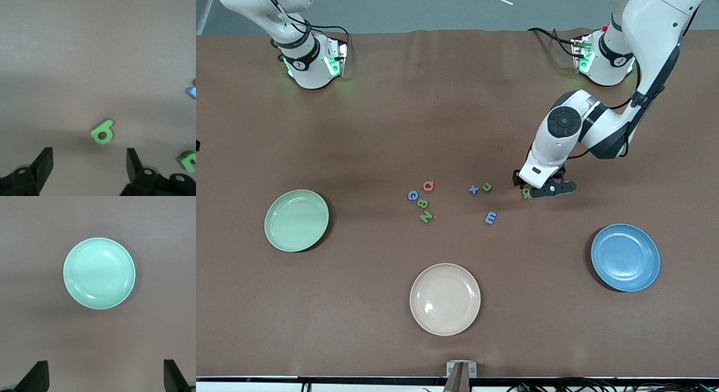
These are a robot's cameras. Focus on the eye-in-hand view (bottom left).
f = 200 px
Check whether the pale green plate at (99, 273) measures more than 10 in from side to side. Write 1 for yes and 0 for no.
0

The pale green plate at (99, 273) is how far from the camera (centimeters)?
55.6 cm

